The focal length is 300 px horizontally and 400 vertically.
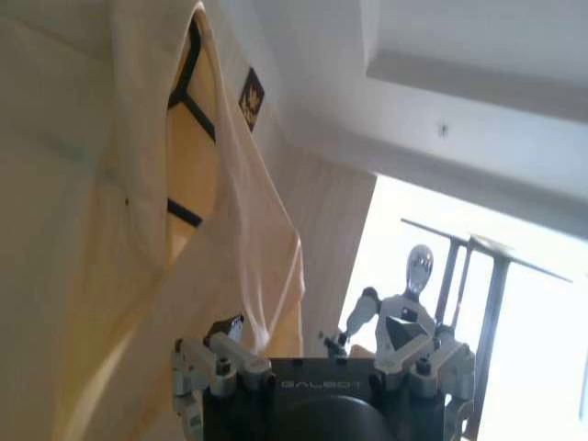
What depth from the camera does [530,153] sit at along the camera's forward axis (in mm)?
2485

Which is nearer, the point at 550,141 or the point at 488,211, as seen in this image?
the point at 550,141

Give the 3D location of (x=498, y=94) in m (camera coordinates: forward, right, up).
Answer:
(2.192, 1.501, 0.739)

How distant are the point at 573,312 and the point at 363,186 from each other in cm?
273.7

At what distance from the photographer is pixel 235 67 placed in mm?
2524

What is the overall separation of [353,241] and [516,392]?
8.018 ft

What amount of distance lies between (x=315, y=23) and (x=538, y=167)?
2.14 metres

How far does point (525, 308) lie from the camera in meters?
3.75

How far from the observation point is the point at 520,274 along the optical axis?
12.648 feet

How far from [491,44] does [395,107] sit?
849 mm

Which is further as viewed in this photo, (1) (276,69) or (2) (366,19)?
(1) (276,69)

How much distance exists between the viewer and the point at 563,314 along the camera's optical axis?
11.798ft

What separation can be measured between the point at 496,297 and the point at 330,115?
2.79 meters

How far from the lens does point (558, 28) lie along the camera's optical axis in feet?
5.82

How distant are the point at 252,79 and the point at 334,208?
1.44 m

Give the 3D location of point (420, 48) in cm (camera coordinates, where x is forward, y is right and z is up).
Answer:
(227.0, 95.2, 102.7)

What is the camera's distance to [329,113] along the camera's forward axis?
10.781 ft

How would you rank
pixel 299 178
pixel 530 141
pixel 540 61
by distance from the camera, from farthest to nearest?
1. pixel 299 178
2. pixel 530 141
3. pixel 540 61

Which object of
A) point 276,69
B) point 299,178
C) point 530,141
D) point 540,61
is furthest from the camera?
point 299,178

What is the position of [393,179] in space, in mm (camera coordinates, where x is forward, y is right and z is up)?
(3336, 1093, 399)

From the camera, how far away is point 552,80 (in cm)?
204.4

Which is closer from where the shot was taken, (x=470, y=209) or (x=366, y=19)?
(x=366, y=19)

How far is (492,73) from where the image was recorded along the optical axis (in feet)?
7.17
